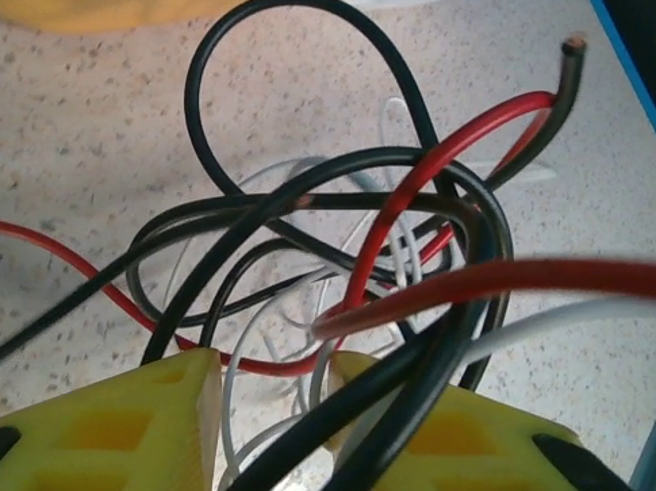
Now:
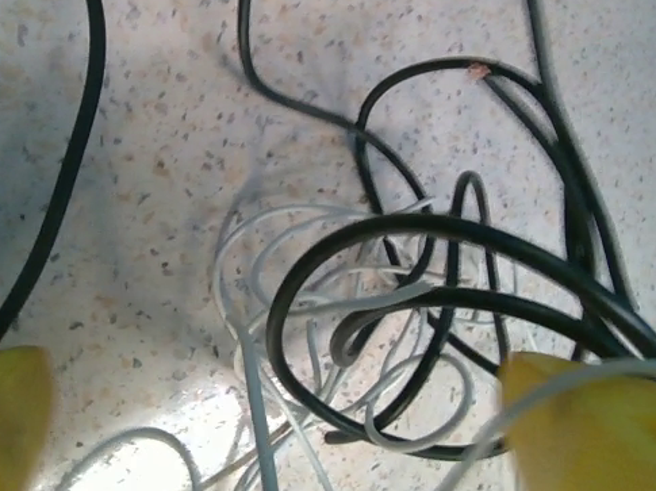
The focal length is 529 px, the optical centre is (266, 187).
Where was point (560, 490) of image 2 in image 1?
on the gripper
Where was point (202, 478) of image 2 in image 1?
out of view
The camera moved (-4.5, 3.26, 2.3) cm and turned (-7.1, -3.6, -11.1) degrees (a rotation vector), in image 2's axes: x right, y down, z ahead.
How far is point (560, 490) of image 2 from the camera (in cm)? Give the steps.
Match in image 1: it moves with the camera, so can't triangulate
Depth by eye ~ 7.4 cm
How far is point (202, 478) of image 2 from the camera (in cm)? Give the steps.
Match in image 1: out of view, so can't triangulate
Depth by eye ~ 12.9 cm
